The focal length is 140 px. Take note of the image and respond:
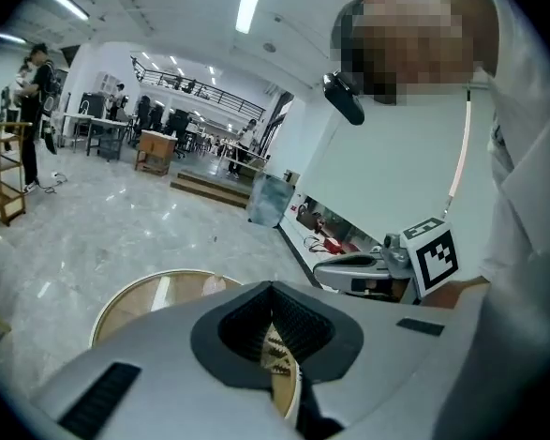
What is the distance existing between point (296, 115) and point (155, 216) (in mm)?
3433

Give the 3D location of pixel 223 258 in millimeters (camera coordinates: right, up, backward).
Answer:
(-481, -365, -1262)

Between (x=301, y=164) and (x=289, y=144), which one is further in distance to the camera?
(x=289, y=144)

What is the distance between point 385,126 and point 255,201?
6.659 feet

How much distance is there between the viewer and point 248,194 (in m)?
2.86

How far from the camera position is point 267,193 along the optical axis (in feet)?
6.86

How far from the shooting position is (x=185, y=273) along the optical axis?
487 mm

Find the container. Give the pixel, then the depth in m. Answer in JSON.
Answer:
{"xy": [212, 284], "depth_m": 0.442}

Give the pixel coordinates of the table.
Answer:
[144, 303]

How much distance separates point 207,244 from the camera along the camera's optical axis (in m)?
1.32

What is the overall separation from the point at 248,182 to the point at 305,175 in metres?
1.96

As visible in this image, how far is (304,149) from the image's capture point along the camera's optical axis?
7.488 ft

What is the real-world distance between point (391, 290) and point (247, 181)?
12.540 ft

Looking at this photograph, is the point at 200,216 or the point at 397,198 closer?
the point at 397,198

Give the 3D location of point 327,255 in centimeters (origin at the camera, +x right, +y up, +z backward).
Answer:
(55.4, -37.8, -143.8)

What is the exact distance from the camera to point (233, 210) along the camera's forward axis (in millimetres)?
2340

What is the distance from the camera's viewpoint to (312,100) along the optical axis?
2340mm

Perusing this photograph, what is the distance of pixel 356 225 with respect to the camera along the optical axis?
1424 millimetres

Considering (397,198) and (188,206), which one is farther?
(188,206)
